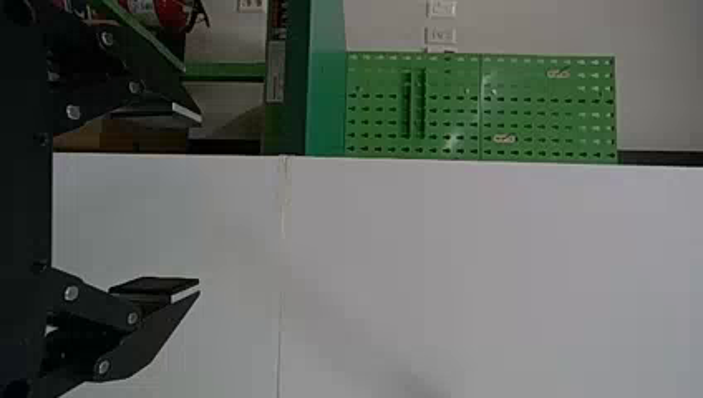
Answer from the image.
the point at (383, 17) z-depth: 138.8 centimeters
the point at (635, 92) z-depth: 134.7 centimeters
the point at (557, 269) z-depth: 40.3 centimeters
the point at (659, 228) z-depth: 40.5 centimeters
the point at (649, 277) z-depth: 40.1 centimeters
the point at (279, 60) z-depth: 53.9 centimeters
